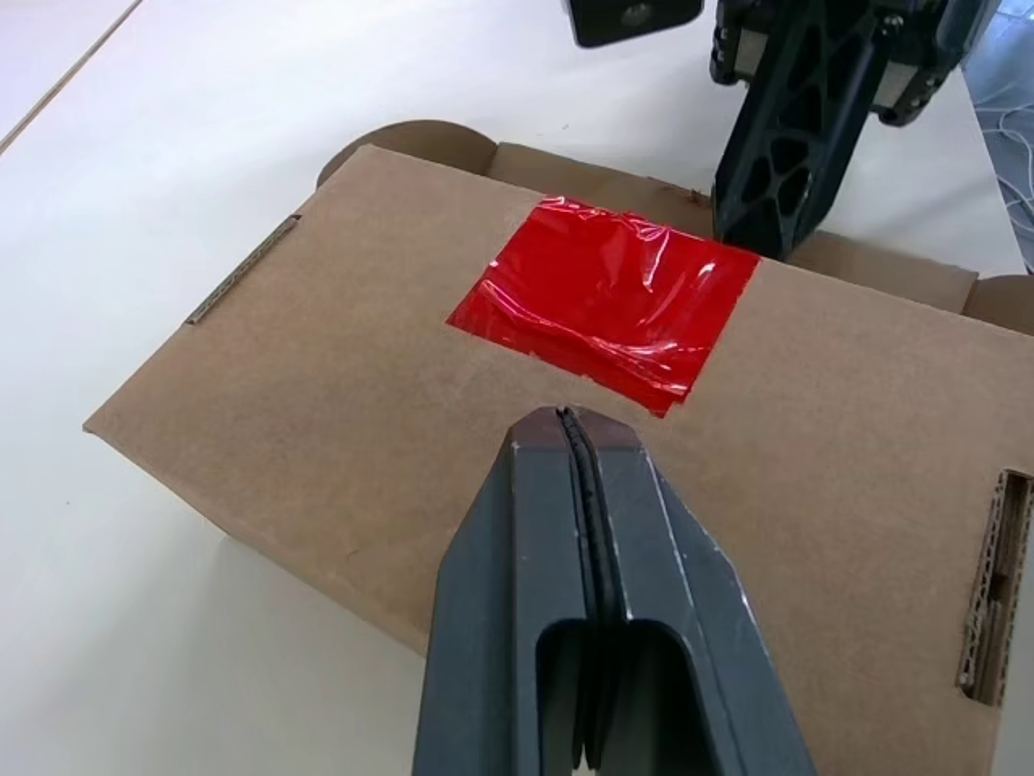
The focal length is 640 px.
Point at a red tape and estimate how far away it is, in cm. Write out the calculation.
Position in the image: (608, 299)
Edges: (505, 247), (716, 340)
Span in pixels = sqrt((716 - 505)^2 + (340 - 247)^2) = 231 px
Physical span ≈ 4.6 cm
Depth = focal length * physical span / span in pixels = 640 * 4.6 / 231 = 12.7 cm
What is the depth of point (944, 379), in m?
0.10
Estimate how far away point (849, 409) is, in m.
0.10
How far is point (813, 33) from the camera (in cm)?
14.4
